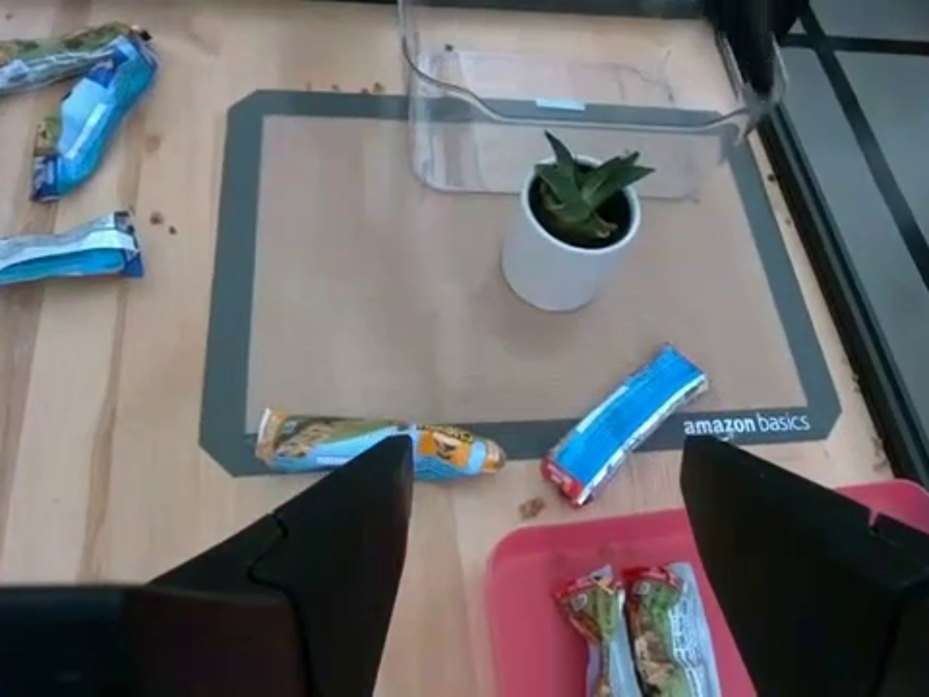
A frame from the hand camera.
1. In photo terms, if a rope tied to the printed wrapper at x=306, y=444 is pulled leftwards, does the printed wrapper move toward the centre or away from the centre?
away from the centre
2. Which way should the gripper drift, right or left, to steer clear of the printed wrapper?
right
